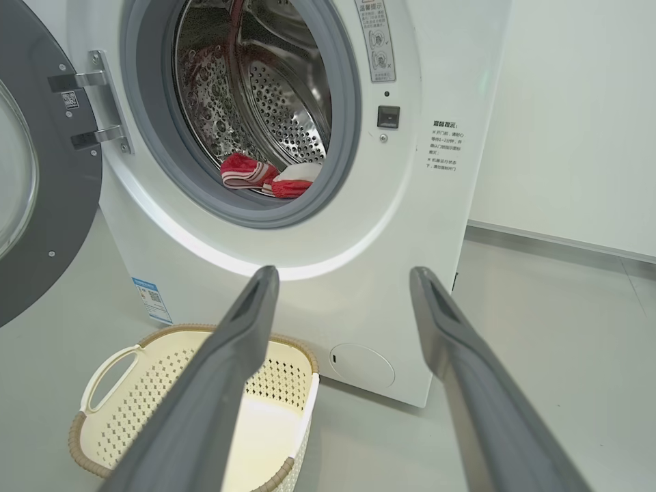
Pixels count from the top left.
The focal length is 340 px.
depth reading for the surface at (x=326, y=46) (metres): 0.299
the surface at (x=181, y=132) distance from viewpoint (metres): 0.487
camera depth of the surface at (x=164, y=167) (metres): 0.458
measured depth of the surface at (x=33, y=55) (metres): 0.346
the surface at (x=648, y=460) depth estimate (metres): 0.461
